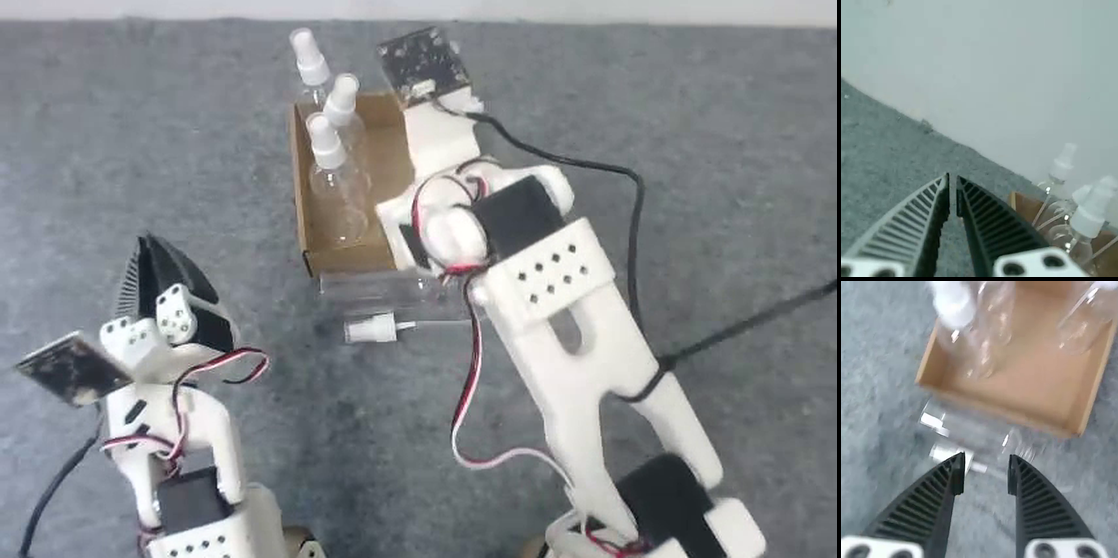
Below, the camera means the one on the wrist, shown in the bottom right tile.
How far off is the cardboard box at (x=1034, y=385) from the point at (x=1094, y=433), in cm? Use a full sentence.
Answer:
The straight-line distance between the point at (x=1094, y=433) and the cardboard box at (x=1034, y=385) is 8.3 centimetres.
Compute the depth of the point at (x=986, y=420) in camera coordinates. I need it in cm. Use a full sentence.
Answer:
The range from the camera to the point at (x=986, y=420) is 28.8 centimetres.
If I drew a straight line from the point at (x=986, y=420) to the point at (x=869, y=315), how long would it be, in cm? Use a full sentence.
Answer:
The segment joining the point at (x=986, y=420) and the point at (x=869, y=315) has a length of 19.0 centimetres.
What's the as-the-crow-flies distance from the point at (x=855, y=304) to the point at (x=907, y=300), in cm? Use a full sentence.
Answer:
The point at (x=855, y=304) and the point at (x=907, y=300) are 6.4 centimetres apart.
Hey, which is nearer the camera, the point at (x=869, y=315) or the point at (x=933, y=531)? Use a full sentence.
Answer:
Comparing the point at (x=869, y=315) and the point at (x=933, y=531), the smaller distance from the camera belongs to the point at (x=933, y=531).
Please report the distance between the lens and the cardboard box at (x=1034, y=385). I need it in cm. Use a full sentence.
Answer:
The estimated depth of the cardboard box at (x=1034, y=385) from the camera is 28.4 centimetres.
whats closer to the camera the point at (x=941, y=477) or the point at (x=855, y=304)
Use a full sentence.
Answer:
Checking the point at (x=941, y=477) against the point at (x=855, y=304), the one with less depth is the point at (x=941, y=477).
The point at (x=933, y=531) to the point at (x=941, y=477), how far, in cm? Use a full sentence.
Answer:
The straight-line distance between the point at (x=933, y=531) and the point at (x=941, y=477) is 2.9 centimetres.
